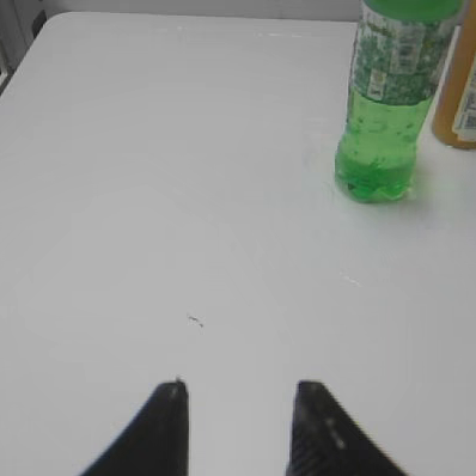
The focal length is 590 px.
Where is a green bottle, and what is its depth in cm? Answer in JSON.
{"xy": [404, 35], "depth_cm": 35.4}
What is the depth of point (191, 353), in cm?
38.9
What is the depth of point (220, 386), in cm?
37.3
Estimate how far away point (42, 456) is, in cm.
34.9
